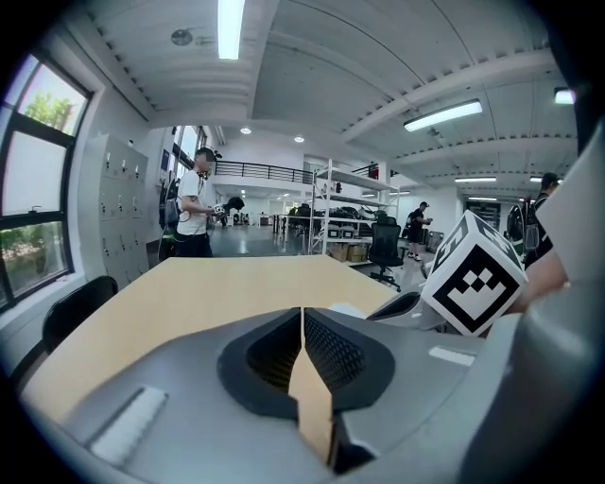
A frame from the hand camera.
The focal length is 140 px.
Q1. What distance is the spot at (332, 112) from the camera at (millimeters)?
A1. Roughly 1903 mm from the viewpoint.

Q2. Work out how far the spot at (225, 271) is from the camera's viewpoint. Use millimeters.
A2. Maybe 572 mm.

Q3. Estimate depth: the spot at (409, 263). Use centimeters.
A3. Somewhere near 317 cm.

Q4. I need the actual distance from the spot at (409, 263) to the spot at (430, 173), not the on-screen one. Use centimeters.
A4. approx 310 cm

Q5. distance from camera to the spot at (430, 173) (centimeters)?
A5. 347 cm.

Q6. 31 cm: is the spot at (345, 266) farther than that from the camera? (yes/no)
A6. Yes

